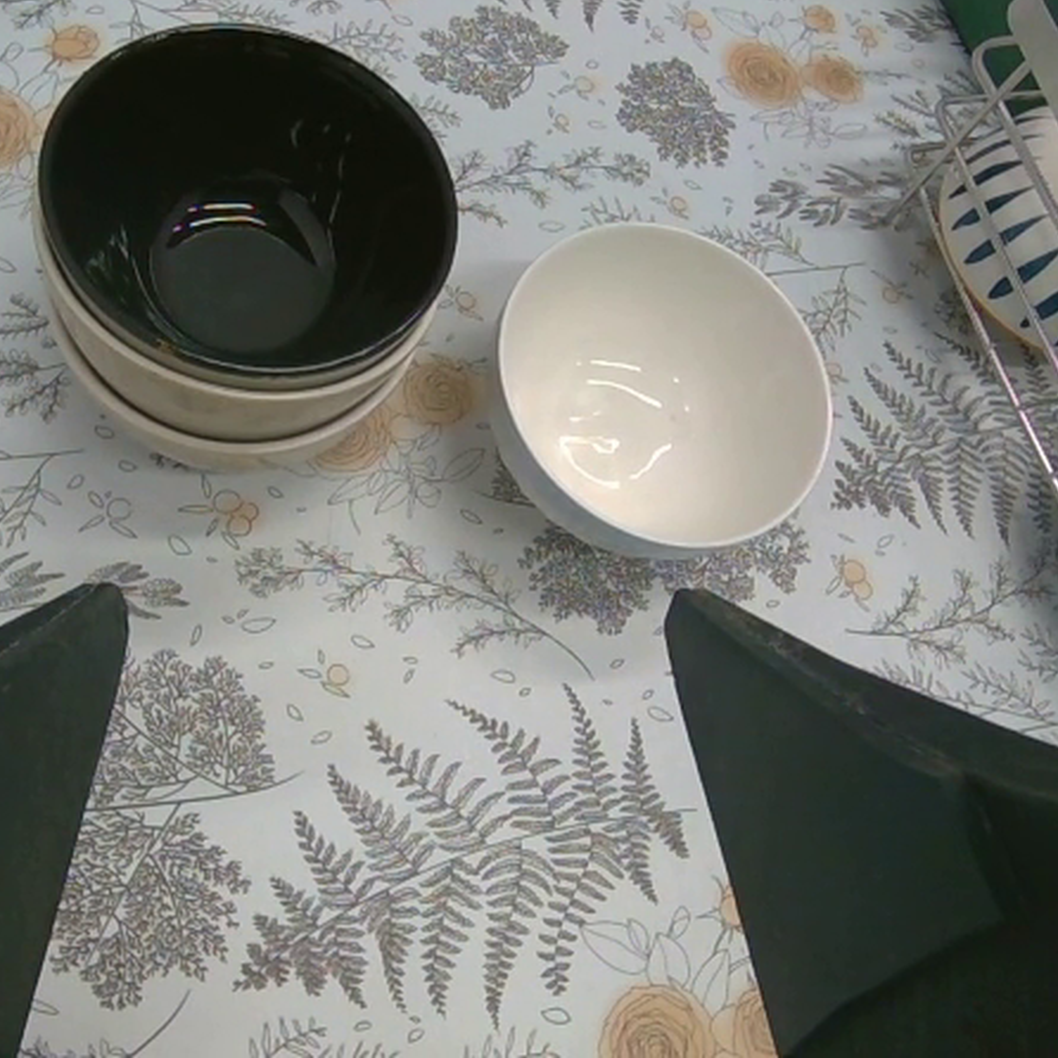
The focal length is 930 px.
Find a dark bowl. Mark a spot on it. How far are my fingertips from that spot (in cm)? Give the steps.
Where the fingertips would meet: pixel (395, 610), depth ~ 14.9 cm
Dark bowl: pixel (250, 209), depth ~ 29.3 cm
Ahead = object depth - fingertip depth = 29.3 - 14.9 = 14.4 cm
Right of the fingertips ~ -4.7 cm
Down from the fingertips ~ -10.8 cm
Straight-line distance = sqrt(ahead**2 + right**2 + down**2) = sqrt(14.4**2 + (-4.7)**2 + (-10.8)**2) = 18.6 cm
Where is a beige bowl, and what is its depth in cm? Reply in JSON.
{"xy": [193, 451], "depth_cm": 27.2}
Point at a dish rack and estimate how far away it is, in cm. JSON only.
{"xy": [1047, 74], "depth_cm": 32.9}
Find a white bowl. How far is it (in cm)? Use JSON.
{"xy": [663, 406], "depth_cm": 34.5}
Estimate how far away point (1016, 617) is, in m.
0.38
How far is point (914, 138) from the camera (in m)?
0.46
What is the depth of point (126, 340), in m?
0.23
